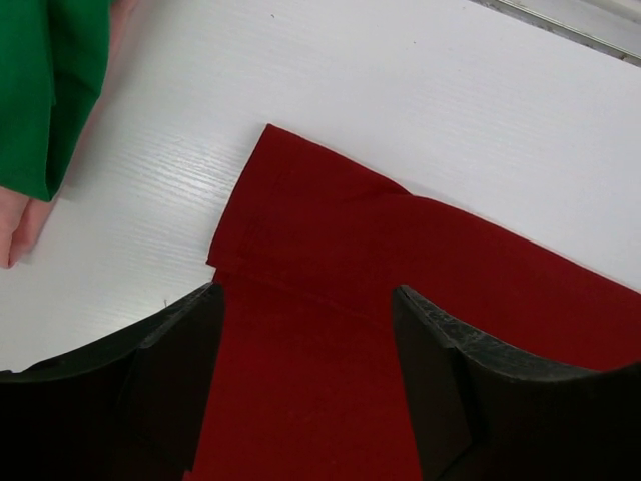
Of two statements, 'the cloth at 23,214 is left of the centre' and 'the cloth at 23,214 is right of the centre', which is true, the second or the first?
A. the second
B. the first
B. the first
To move the cloth at 23,214 toward the middle of the image, do I slide it right or left?
A. right
B. left
A. right
